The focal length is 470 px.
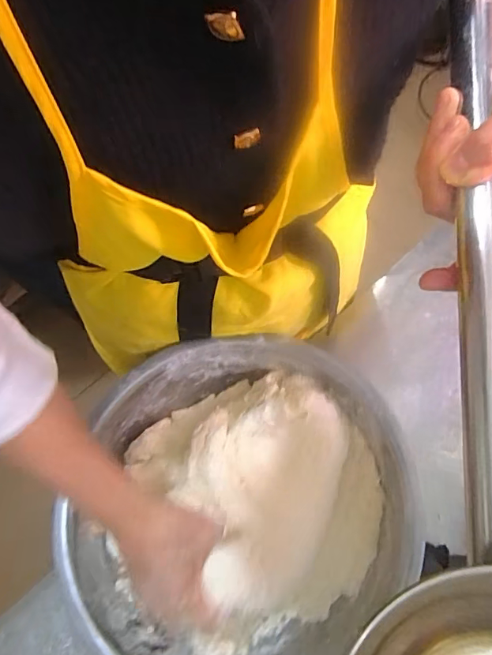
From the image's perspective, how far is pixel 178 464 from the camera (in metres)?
0.531

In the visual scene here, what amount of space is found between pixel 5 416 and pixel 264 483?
0.262 meters

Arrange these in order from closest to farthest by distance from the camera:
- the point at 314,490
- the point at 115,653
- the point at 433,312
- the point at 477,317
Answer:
the point at 477,317, the point at 115,653, the point at 314,490, the point at 433,312

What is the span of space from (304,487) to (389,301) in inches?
11.39

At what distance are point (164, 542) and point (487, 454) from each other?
24.6cm

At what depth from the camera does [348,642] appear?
42.1 centimetres

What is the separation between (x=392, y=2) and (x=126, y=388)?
397mm

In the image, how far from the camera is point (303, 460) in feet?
1.620

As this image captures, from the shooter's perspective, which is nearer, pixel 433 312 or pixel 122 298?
pixel 122 298

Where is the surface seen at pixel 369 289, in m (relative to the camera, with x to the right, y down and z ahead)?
(0.171, -0.052, 0.641)

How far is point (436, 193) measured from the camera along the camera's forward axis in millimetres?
253

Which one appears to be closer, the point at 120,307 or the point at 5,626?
the point at 120,307

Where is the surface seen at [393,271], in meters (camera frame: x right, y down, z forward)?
(0.207, -0.077, 0.647)

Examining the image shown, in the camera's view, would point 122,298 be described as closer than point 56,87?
No

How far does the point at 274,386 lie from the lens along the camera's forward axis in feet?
1.665

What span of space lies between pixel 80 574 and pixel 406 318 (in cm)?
47.2

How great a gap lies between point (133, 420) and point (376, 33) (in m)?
0.429

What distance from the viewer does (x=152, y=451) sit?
1.696ft

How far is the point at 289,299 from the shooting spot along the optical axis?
0.416 m

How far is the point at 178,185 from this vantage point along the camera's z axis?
26.0cm

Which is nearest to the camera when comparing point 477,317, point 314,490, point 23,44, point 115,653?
point 23,44

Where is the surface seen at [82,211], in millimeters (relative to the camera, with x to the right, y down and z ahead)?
(-90, -64, 267)

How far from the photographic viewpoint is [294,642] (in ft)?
1.524
